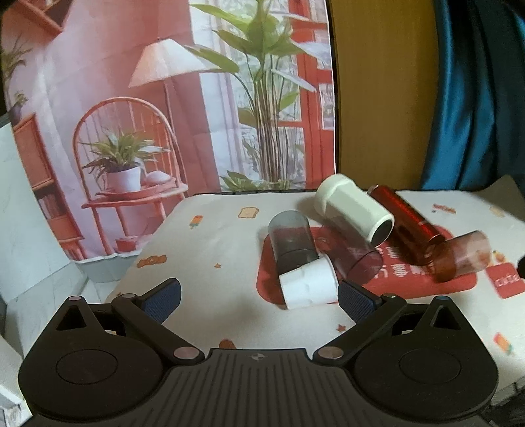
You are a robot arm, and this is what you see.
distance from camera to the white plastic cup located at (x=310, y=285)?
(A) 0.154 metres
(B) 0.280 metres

B

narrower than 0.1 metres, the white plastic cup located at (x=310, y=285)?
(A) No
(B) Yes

B

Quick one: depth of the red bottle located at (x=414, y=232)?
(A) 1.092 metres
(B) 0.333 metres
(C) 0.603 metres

B

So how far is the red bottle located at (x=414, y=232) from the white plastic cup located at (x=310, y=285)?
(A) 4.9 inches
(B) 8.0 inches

B

